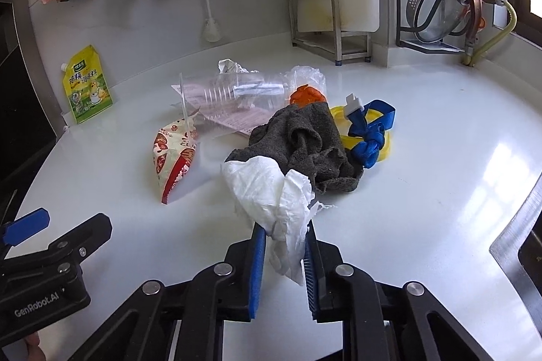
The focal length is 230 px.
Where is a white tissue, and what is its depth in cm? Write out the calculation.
Position in the image: (273, 200)
Edges: (261, 225), (312, 192)
Span in pixels = sqrt((312 - 261)^2 + (225 - 192)^2) = 61 px
Real span: about 3.0 cm
Distance from the camera = focal length * real span / span in pixels = 230 * 3.0 / 61 = 11.3 cm
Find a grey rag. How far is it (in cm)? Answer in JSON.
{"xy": [300, 139], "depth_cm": 16.1}
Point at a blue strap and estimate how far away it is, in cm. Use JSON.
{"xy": [366, 151], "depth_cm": 16.1}
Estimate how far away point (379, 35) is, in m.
0.359
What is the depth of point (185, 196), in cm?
18.8
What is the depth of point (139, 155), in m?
0.248
